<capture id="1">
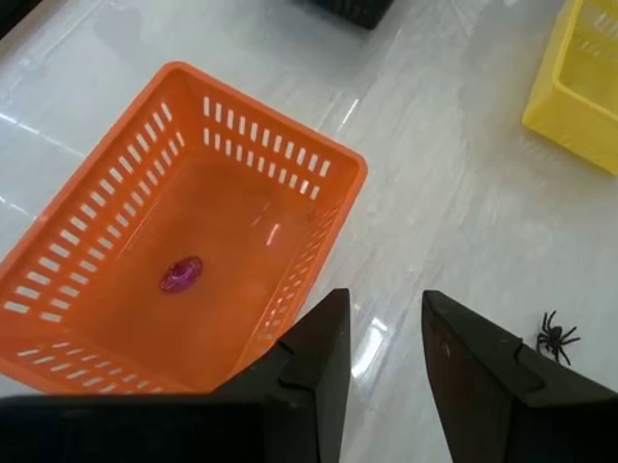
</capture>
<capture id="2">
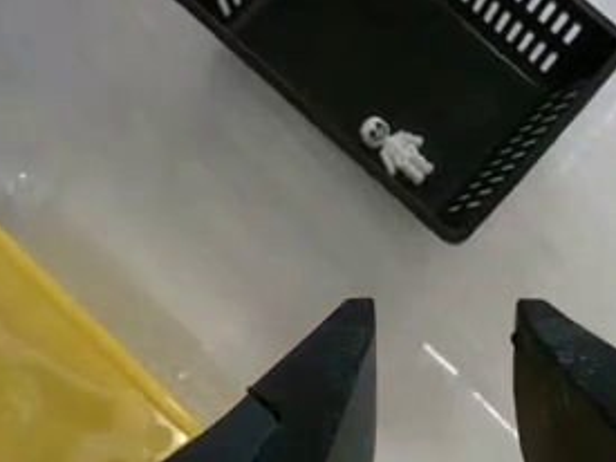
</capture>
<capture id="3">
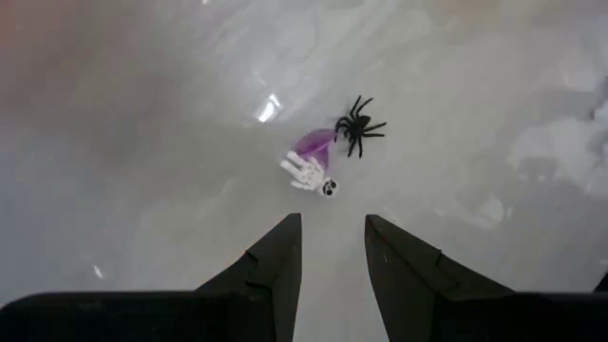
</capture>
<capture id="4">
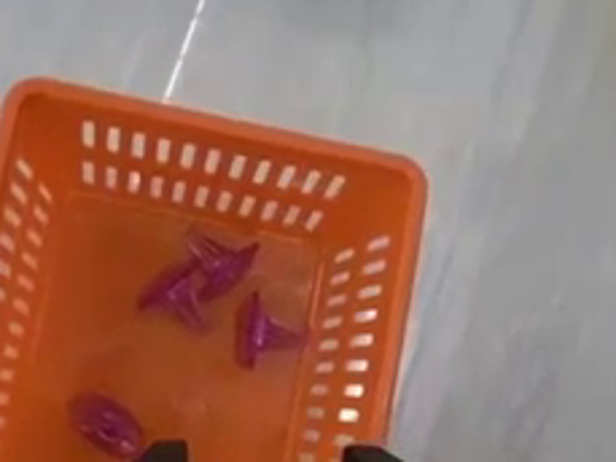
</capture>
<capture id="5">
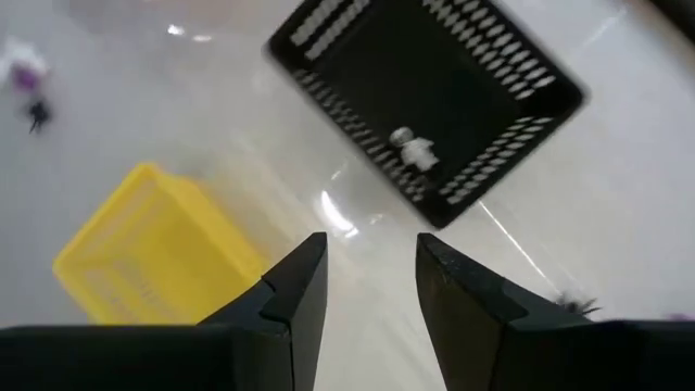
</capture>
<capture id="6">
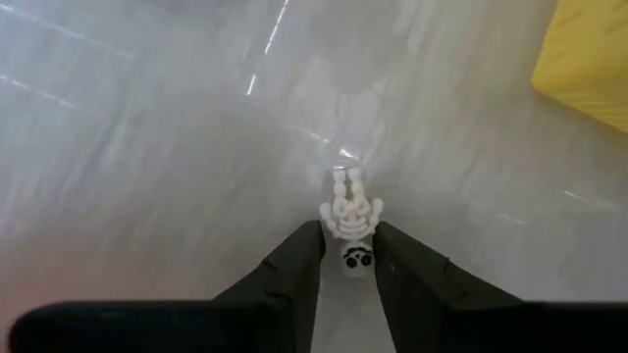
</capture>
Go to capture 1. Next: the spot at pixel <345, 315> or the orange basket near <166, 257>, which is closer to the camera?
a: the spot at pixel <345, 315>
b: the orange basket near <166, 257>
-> a
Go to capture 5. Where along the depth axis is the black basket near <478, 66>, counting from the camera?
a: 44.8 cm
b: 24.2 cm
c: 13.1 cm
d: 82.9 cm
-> b
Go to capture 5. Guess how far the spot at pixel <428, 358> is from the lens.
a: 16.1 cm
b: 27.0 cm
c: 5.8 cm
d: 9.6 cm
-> b
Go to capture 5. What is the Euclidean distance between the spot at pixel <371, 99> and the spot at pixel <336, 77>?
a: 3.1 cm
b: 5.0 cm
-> a
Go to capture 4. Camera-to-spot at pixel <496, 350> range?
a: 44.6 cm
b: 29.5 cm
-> b
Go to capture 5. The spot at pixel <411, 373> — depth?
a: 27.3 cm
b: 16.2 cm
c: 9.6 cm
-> a
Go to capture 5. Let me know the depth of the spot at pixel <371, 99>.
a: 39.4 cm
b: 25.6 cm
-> b
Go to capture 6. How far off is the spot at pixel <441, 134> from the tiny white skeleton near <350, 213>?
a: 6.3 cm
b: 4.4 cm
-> b
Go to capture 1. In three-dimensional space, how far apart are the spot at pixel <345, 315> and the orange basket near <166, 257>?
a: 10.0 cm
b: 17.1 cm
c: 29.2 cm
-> b
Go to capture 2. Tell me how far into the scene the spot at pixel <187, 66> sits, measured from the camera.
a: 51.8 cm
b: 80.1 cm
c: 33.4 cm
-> c
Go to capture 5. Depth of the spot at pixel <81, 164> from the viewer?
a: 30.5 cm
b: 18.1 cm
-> a
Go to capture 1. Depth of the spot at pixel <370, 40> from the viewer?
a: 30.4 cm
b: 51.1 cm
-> a
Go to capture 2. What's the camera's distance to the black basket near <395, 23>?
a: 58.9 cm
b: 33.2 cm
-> b
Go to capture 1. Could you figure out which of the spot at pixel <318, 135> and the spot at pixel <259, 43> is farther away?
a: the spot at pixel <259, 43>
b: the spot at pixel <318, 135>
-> a
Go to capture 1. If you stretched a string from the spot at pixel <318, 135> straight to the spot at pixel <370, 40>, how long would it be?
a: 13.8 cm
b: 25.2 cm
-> a
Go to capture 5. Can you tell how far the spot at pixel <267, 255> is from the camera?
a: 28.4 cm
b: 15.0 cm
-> a
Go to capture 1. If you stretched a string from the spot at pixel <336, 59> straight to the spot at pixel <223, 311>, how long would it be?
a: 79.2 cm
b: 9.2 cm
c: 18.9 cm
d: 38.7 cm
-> c
